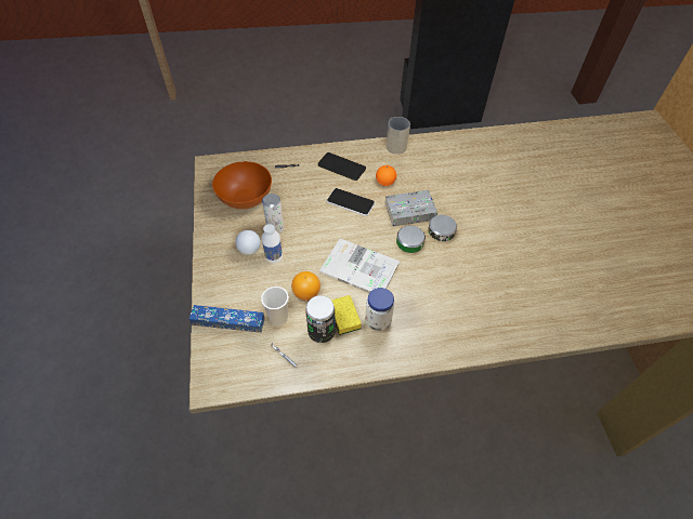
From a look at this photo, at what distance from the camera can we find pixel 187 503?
1893 mm

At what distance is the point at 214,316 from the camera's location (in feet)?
4.378

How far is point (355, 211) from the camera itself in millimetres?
1597

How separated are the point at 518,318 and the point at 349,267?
0.490 m

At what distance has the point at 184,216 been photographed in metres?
2.744

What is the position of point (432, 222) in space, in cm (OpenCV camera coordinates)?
(26.3, -11.4, 153.8)

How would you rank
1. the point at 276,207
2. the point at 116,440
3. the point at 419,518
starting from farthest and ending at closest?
the point at 116,440 > the point at 419,518 > the point at 276,207

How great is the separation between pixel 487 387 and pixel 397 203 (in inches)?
41.23

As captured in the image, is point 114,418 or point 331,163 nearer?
point 331,163

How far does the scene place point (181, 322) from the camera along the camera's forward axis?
92.63 inches

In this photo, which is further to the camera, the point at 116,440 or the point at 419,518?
the point at 116,440

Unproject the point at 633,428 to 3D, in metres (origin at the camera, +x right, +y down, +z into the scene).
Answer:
(1.073, 0.632, 1.878)

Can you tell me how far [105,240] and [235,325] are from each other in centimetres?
165.4

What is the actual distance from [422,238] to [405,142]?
42.0cm

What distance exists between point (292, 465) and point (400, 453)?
0.427 meters

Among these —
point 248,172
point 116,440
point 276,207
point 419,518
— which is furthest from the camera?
point 116,440

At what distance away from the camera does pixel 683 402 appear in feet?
5.283

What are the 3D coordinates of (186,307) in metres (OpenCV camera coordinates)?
(-0.762, 0.230, 2.402)

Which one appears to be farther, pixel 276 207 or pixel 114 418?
pixel 114 418

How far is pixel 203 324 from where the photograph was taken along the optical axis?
1347 millimetres

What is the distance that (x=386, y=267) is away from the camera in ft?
4.798

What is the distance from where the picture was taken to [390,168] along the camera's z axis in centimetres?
163.9

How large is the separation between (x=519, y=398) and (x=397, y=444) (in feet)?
1.856
